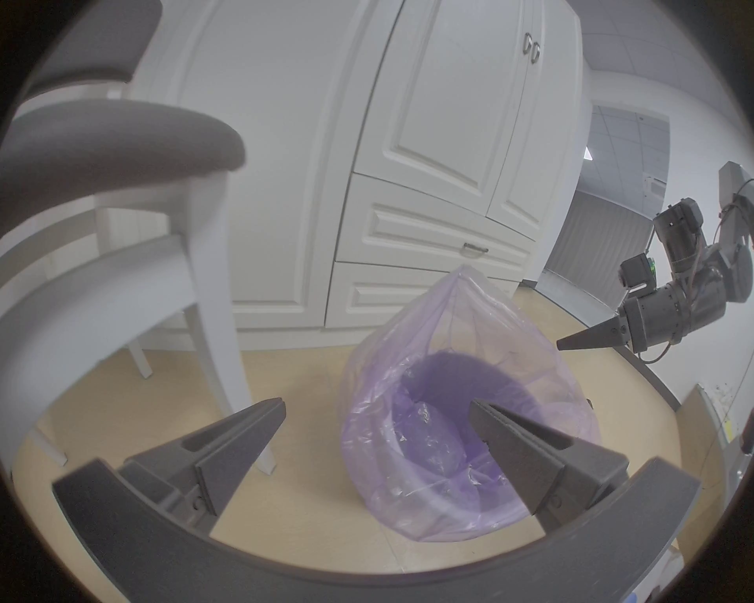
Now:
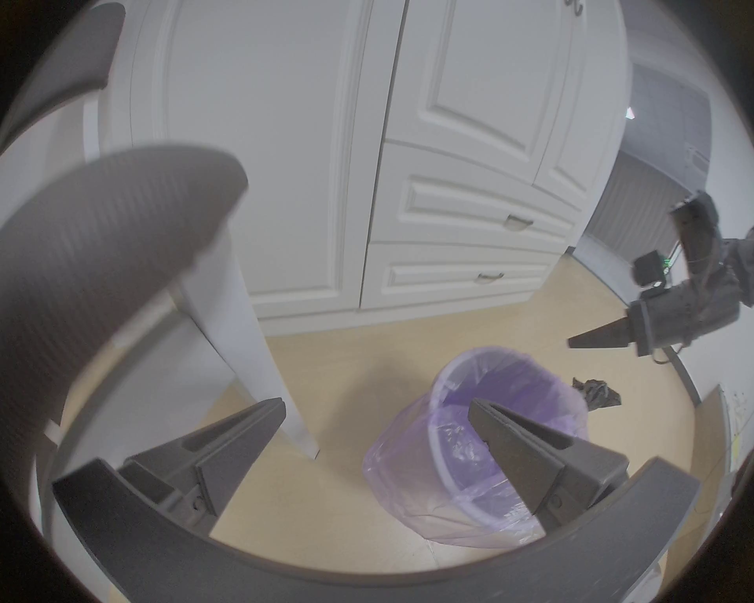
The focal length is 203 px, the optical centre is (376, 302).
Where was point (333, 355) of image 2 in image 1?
[296, 372]
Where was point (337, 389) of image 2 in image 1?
[299, 405]
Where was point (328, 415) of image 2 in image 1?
[287, 430]
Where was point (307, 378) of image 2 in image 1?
[268, 393]
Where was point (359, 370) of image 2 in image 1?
[321, 388]
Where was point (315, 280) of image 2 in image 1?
[283, 294]
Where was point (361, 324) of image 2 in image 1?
[325, 344]
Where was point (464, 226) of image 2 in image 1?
[423, 252]
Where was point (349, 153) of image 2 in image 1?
[323, 180]
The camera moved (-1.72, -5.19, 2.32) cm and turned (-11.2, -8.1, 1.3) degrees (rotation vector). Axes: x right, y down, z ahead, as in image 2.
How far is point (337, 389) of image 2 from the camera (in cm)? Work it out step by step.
In image 1: (299, 405)
Lens distortion: too large to triangulate
Estimated depth ≈ 43.1 cm
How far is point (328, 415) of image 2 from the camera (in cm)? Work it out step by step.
In image 1: (287, 430)
Lens distortion: too large to triangulate
Estimated depth ≈ 38.4 cm
